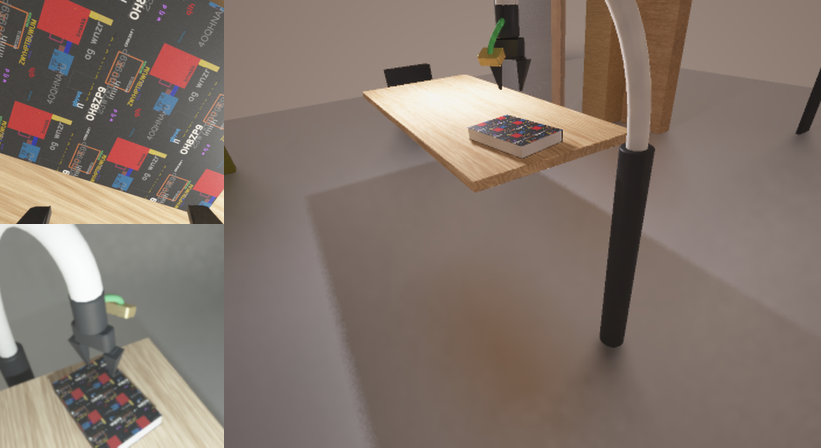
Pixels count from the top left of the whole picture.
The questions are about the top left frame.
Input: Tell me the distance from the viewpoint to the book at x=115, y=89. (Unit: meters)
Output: 0.212 m.
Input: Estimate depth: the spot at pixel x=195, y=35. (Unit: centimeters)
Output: 19.3 cm.
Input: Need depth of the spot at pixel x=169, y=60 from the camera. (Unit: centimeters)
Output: 20.2 cm.
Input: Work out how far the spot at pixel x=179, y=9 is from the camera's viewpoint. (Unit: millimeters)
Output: 186 mm.
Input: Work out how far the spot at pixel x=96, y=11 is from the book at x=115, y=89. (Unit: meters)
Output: 0.054 m.
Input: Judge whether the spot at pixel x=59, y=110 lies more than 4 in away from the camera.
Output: Yes.
